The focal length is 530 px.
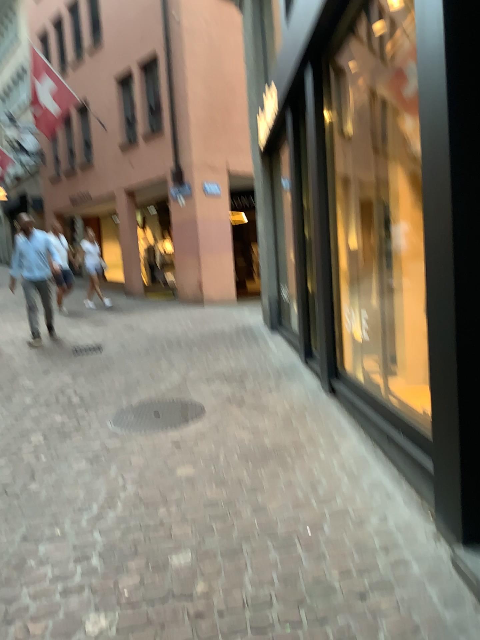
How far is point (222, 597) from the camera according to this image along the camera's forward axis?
1.88m

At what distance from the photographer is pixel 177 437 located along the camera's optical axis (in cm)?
344

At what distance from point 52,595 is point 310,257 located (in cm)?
286

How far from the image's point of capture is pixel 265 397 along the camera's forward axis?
410cm

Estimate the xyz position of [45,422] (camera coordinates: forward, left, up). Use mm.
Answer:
(3979, 1447, -818)

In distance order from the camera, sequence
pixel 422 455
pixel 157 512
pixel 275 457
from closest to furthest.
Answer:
pixel 422 455, pixel 157 512, pixel 275 457

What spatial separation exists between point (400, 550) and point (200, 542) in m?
0.80

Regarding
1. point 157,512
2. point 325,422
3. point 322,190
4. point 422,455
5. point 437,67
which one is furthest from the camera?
point 322,190

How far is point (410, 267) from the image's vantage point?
4.03 meters

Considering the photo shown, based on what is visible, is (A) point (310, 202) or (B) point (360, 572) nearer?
(B) point (360, 572)

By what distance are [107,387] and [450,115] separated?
148 inches

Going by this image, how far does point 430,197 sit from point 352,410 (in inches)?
74.6

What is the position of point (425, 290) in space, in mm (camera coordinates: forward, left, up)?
(2006, -700, 86)

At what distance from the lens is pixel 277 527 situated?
2289mm

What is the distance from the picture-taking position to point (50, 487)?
9.46ft

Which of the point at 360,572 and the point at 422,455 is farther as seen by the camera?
the point at 422,455

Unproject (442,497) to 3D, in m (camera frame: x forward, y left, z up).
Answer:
(2.06, -0.79, -0.71)

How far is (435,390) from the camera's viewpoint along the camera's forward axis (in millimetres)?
2041

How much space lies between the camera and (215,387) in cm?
450

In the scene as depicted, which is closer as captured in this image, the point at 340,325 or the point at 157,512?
the point at 157,512

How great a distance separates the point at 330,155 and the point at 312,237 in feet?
2.04

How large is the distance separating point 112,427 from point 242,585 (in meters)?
2.02

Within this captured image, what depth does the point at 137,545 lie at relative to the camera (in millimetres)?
2252
